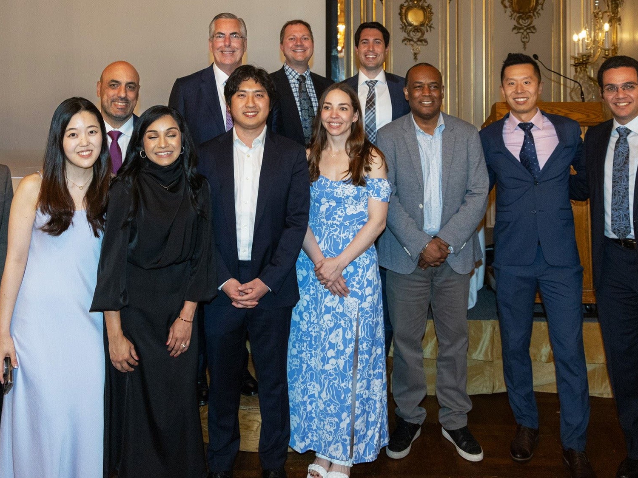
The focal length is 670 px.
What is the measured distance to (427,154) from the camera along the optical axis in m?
3.05

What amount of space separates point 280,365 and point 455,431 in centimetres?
97

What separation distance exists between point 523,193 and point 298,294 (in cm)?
109

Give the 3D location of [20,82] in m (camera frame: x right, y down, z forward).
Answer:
(-2.65, -1.39, 5.83)

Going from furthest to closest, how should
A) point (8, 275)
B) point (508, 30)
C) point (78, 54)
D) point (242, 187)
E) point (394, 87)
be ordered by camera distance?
1. point (508, 30)
2. point (78, 54)
3. point (394, 87)
4. point (242, 187)
5. point (8, 275)

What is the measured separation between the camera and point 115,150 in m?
3.05

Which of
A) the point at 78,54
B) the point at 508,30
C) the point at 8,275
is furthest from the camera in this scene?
the point at 508,30

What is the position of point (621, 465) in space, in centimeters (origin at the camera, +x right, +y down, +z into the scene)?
(128, 96, 293)

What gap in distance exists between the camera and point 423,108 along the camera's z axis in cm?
298

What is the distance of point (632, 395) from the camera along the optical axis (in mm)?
2898

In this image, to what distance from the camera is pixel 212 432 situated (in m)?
2.68

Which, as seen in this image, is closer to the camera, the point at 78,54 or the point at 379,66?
the point at 379,66

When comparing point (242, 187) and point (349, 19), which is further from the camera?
point (349, 19)

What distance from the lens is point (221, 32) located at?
3252 millimetres

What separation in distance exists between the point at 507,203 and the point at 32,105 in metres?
4.53

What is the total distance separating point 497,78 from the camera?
7185 mm

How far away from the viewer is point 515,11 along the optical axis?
7.28 metres

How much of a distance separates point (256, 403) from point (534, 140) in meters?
1.73

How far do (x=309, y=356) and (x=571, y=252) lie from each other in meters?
1.21

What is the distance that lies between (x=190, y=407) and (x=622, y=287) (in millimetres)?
1796

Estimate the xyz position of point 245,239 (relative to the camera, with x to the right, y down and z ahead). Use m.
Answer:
(-0.29, 0.00, 2.65)

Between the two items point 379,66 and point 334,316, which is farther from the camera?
point 379,66

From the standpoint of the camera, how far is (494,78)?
7195 mm
